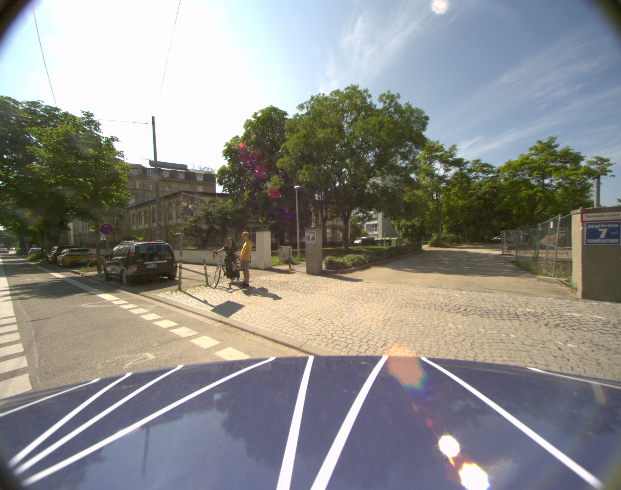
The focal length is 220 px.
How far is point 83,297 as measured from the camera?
23.3 feet

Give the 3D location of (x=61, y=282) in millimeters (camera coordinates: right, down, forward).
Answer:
(-11740, 1655, 10218)

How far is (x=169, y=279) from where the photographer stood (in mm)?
9044

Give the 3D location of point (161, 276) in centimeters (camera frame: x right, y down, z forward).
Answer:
(-568, 109, 826)

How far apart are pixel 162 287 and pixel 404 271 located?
10.1 metres

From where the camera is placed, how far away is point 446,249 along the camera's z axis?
24771mm

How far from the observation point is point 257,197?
2127cm

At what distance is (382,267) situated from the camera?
11.5 metres

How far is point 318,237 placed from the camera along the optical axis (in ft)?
29.0

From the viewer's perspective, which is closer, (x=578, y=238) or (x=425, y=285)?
(x=578, y=238)

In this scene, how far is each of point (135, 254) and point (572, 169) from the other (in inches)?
1418

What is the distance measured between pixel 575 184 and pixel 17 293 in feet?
127

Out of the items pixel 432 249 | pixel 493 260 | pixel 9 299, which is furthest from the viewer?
pixel 432 249

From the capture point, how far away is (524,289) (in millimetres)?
6049

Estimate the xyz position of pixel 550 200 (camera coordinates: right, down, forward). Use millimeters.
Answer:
(25220, -4944, 23021)

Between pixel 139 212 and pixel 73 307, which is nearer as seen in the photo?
pixel 73 307

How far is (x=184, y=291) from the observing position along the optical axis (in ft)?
24.7

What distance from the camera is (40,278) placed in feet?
38.9

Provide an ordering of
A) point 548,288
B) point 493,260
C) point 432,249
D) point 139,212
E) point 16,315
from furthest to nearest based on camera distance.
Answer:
point 139,212 > point 432,249 > point 493,260 > point 548,288 > point 16,315

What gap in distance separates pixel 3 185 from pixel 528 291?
4099 centimetres

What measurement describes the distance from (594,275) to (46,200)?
38107 millimetres

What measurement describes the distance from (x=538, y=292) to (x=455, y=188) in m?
30.8

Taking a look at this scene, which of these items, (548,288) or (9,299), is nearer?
(548,288)
